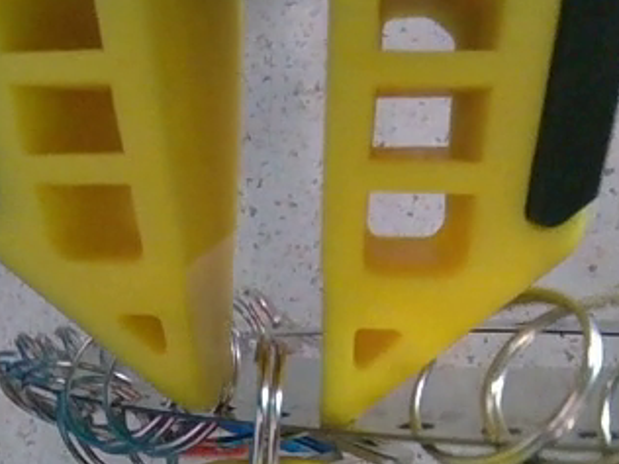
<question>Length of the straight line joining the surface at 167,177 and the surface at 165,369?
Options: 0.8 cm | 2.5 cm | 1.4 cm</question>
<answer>2.5 cm</answer>
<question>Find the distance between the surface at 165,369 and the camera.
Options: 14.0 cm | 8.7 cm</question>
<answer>8.7 cm</answer>
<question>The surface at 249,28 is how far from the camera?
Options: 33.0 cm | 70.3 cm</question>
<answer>33.0 cm</answer>
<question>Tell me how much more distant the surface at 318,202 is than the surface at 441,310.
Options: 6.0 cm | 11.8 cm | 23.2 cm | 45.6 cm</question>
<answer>23.2 cm</answer>
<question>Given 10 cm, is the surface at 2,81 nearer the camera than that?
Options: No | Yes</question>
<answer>Yes</answer>
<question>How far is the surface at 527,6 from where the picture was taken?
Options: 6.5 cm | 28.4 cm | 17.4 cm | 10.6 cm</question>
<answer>6.5 cm</answer>
